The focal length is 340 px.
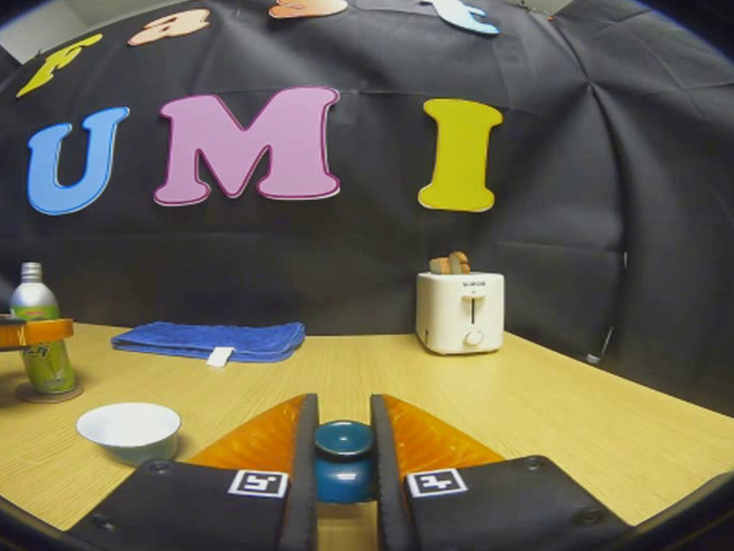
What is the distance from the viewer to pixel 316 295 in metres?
0.659

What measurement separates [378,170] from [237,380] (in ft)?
1.582

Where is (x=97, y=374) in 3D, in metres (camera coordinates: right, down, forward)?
(-0.385, 0.165, 0.345)

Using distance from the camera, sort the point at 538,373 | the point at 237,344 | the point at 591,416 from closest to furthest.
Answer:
1. the point at 591,416
2. the point at 538,373
3. the point at 237,344

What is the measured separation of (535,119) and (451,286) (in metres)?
0.479

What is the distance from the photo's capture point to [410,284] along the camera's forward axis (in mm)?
680

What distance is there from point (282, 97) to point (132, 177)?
36.7 cm

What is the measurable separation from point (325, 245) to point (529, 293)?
1.420ft

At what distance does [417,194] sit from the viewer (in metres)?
0.624

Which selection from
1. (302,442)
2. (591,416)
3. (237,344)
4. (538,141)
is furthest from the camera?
(538,141)

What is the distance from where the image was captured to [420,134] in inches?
23.38

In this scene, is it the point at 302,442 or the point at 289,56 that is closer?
the point at 302,442

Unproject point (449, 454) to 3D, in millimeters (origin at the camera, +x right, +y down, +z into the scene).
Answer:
(27, 63, 88)

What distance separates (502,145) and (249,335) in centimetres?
66.5

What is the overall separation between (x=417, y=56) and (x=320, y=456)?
777 mm

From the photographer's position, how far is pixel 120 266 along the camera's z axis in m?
0.590

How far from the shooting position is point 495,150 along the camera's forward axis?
1.968 ft

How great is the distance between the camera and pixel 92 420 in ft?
0.544

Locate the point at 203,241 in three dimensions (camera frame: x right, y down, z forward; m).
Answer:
(-0.324, -0.077, 0.604)

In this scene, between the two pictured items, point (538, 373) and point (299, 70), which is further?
point (299, 70)

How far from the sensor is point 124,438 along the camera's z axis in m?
0.178

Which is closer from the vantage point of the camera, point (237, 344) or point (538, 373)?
point (538, 373)

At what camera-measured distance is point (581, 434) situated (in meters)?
0.221
